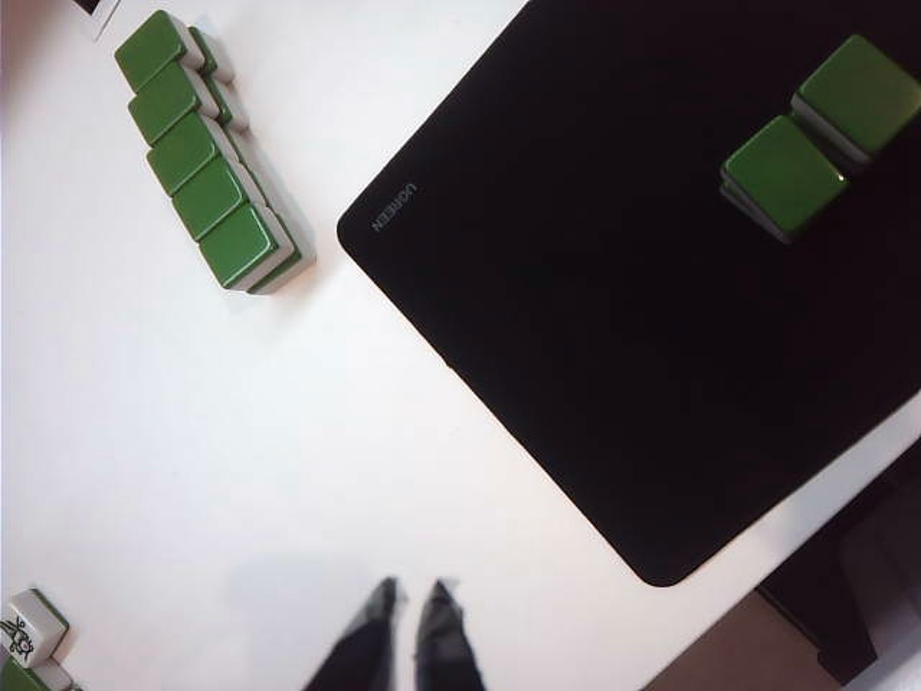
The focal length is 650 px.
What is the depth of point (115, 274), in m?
0.464
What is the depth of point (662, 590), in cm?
35.4
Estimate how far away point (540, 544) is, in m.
0.374
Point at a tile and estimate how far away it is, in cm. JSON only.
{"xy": [161, 42], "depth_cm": 39.2}
